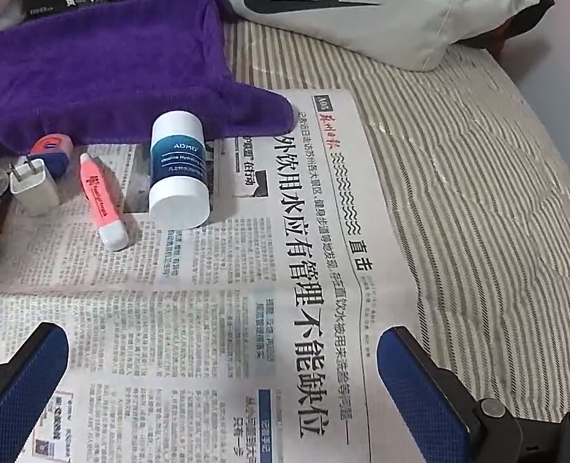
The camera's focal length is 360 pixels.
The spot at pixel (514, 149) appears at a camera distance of 12.1 inches.
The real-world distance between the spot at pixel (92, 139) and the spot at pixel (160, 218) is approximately 4.2 inches.
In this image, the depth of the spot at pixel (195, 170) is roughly 8.1 inches.
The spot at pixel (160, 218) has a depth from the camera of 8.0 inches.
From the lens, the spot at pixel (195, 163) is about 8.2 inches away.
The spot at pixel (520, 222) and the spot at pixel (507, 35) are 13.3 inches apart.
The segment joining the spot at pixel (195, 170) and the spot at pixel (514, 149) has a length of 12.1 inches.
